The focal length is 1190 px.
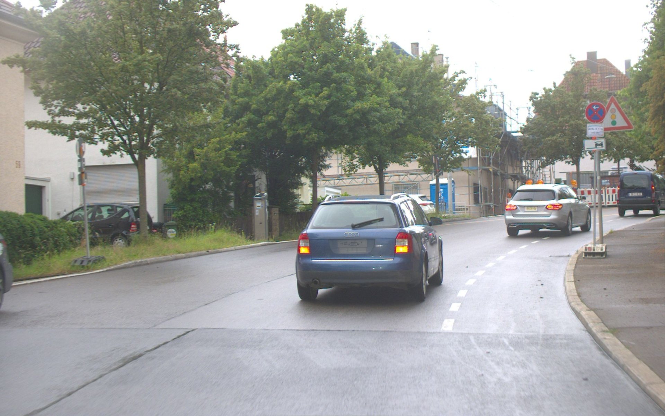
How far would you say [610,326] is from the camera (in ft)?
40.0

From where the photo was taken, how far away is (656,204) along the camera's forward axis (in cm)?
4719

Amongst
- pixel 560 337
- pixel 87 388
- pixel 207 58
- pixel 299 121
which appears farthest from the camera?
pixel 299 121

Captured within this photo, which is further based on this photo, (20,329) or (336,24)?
(336,24)

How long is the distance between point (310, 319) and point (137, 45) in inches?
659

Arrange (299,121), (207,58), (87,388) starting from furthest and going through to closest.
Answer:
(299,121), (207,58), (87,388)

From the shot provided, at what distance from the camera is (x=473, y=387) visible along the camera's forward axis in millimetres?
8900

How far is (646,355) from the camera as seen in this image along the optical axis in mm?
10134

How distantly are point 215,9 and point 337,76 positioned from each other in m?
11.9

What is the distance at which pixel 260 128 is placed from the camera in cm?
3963

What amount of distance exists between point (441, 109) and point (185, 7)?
20.8m

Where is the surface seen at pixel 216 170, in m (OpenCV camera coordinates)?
(-3.77, -1.11, 39.24)

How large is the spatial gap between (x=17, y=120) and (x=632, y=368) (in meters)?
25.9

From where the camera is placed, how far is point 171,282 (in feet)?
64.5

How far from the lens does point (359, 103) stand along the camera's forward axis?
3906 centimetres

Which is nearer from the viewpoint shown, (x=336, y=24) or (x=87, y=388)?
(x=87, y=388)

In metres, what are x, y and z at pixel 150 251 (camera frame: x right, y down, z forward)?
(-4.06, 1.07, 26.80)

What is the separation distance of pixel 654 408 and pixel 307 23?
3398 centimetres

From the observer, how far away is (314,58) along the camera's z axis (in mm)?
39735

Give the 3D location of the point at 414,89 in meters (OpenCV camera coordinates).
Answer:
(3.31, -4.45, 46.48)

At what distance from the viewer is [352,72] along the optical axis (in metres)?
39.0

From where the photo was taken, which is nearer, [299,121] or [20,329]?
[20,329]

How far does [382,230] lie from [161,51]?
60.3 ft
